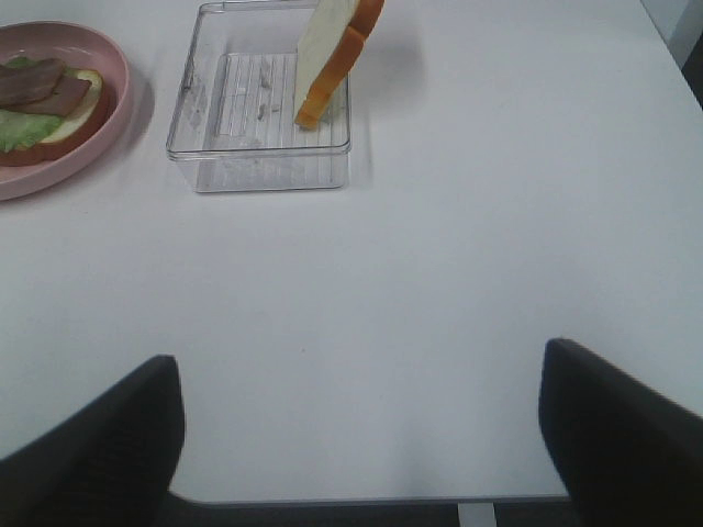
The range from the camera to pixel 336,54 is 0.405 metres.
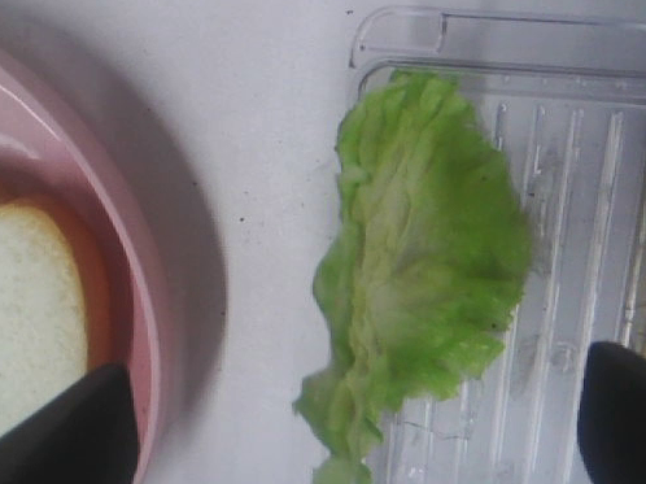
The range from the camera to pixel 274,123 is 0.206 metres.
